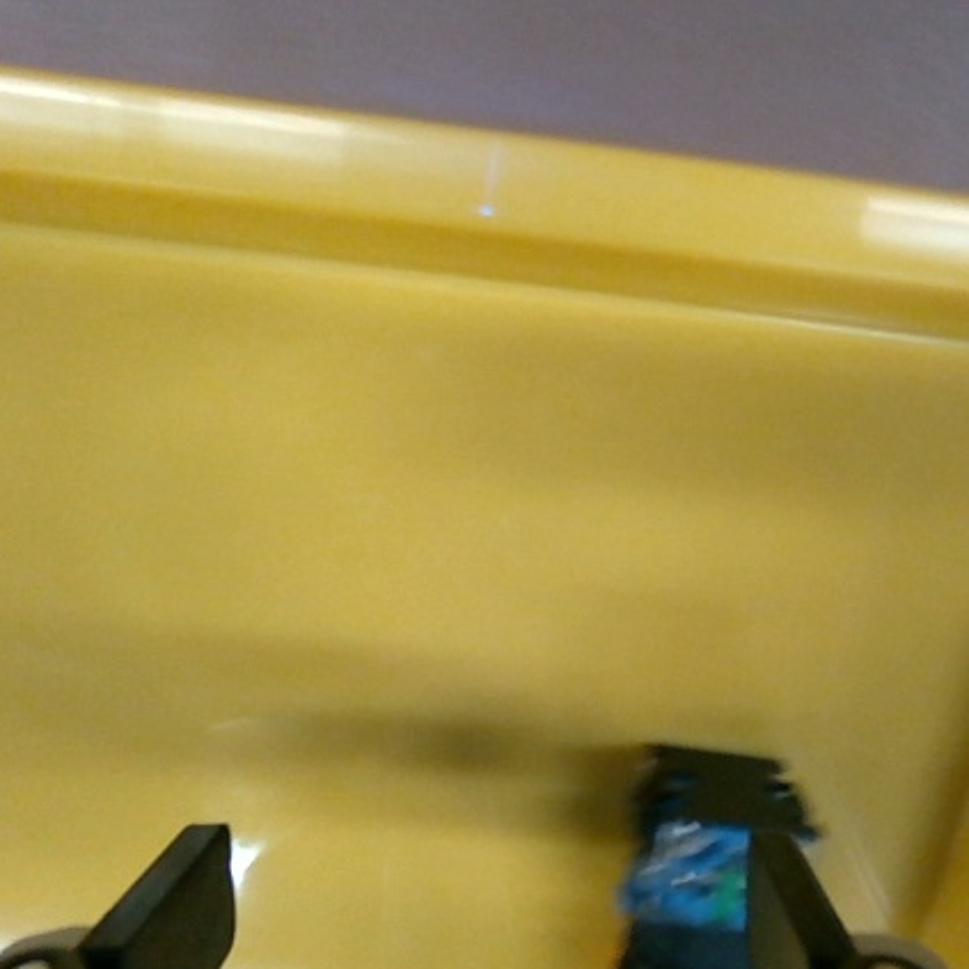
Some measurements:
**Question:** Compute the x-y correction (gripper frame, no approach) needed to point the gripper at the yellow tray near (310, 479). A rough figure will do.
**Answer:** Needs 4 centimetres left and 7 centimetres up to point at the yellow tray.

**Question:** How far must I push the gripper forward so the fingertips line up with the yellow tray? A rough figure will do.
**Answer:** Something like 2 centimetres.

